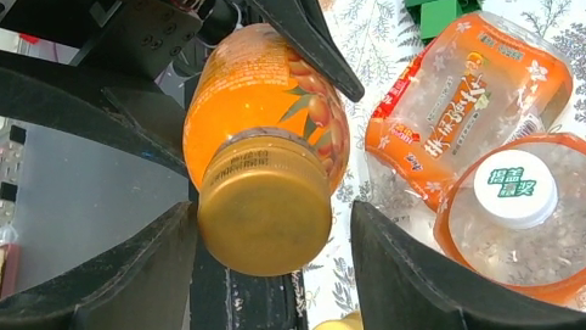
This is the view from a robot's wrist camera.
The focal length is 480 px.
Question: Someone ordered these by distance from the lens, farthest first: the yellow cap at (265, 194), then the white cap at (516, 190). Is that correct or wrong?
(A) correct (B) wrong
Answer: B

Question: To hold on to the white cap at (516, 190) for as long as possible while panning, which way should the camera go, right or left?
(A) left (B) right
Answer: B

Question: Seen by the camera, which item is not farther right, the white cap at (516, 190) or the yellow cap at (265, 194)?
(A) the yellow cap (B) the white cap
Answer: A

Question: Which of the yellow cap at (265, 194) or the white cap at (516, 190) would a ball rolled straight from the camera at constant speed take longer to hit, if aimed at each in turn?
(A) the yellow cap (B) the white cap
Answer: B

